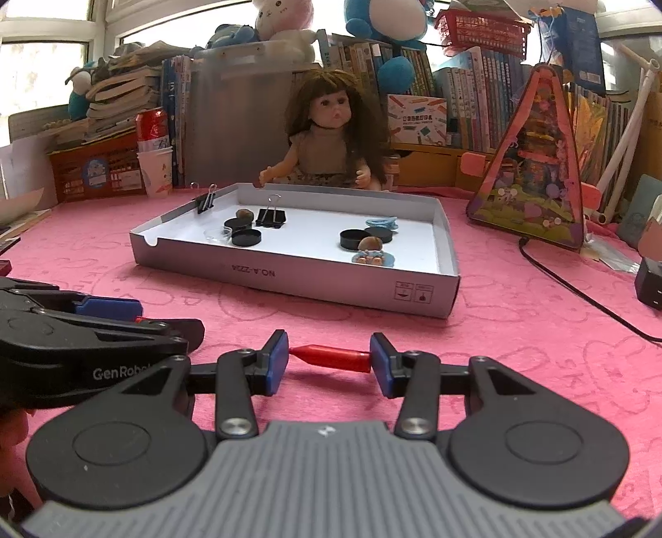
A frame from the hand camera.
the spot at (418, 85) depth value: 0.537 m
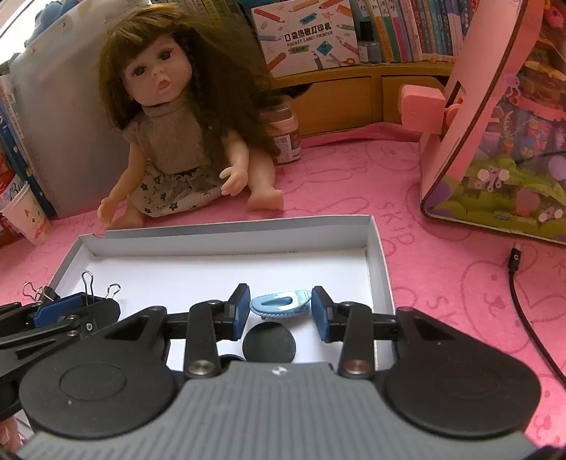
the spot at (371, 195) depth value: 0.245 m
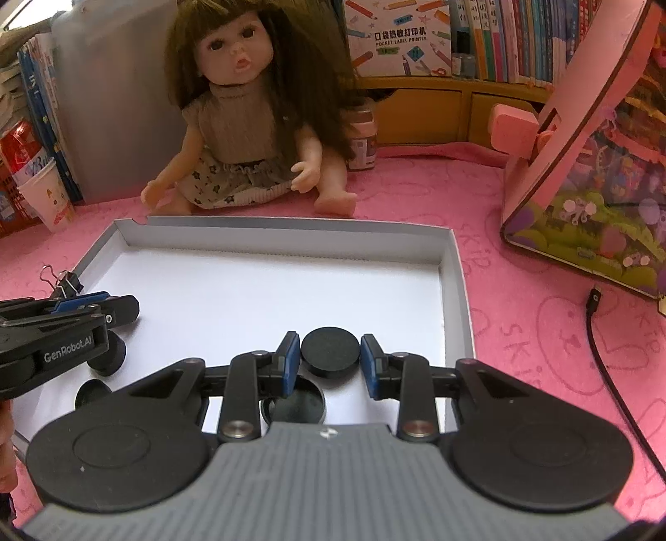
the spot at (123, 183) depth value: 0.360 m
